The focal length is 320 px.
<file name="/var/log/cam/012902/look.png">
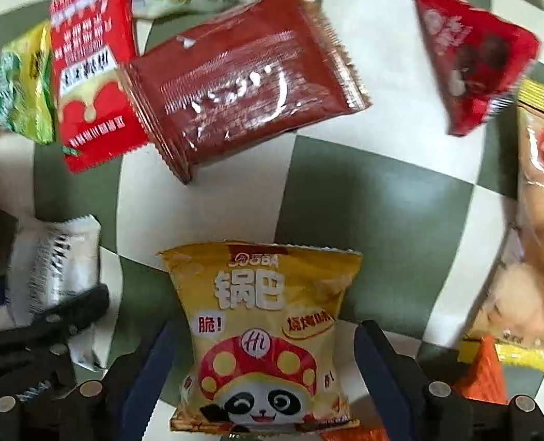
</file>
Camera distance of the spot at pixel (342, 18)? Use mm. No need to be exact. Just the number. 108
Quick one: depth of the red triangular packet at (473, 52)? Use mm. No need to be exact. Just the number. 90
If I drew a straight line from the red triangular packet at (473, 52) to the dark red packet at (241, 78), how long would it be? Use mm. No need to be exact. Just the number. 91
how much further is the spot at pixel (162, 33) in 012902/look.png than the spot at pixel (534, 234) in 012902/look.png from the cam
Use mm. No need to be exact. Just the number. 21
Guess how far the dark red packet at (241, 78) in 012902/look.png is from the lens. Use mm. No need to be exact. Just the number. 115
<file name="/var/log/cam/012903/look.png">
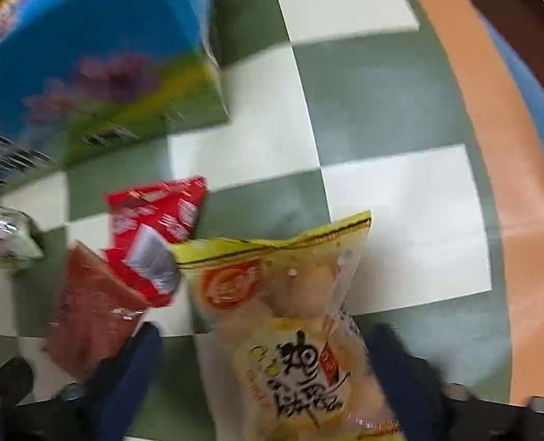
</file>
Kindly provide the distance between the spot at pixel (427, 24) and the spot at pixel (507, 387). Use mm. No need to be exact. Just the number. 218
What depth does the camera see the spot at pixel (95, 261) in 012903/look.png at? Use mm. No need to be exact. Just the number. 170
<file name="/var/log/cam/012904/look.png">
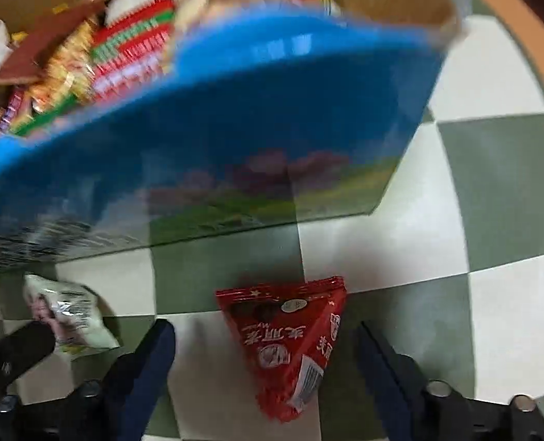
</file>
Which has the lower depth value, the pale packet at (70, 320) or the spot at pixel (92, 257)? pale packet at (70, 320)
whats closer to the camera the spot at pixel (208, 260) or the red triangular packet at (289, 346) red triangular packet at (289, 346)
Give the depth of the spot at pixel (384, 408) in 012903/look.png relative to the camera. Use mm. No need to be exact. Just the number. 130
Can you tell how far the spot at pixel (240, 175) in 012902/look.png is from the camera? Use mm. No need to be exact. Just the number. 127
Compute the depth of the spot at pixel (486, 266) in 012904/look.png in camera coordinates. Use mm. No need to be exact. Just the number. 124
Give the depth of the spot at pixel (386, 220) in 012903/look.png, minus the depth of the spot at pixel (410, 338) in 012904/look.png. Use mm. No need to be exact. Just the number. 22
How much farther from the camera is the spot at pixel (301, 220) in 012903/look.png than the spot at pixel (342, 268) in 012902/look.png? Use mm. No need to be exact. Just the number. 38
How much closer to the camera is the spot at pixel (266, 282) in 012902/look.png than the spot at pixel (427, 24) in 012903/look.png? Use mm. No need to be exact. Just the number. 34
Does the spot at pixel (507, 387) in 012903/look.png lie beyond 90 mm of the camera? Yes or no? yes
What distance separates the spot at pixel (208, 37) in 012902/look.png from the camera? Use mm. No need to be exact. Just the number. 113
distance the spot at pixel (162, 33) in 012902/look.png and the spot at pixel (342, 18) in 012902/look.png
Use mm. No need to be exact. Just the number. 78
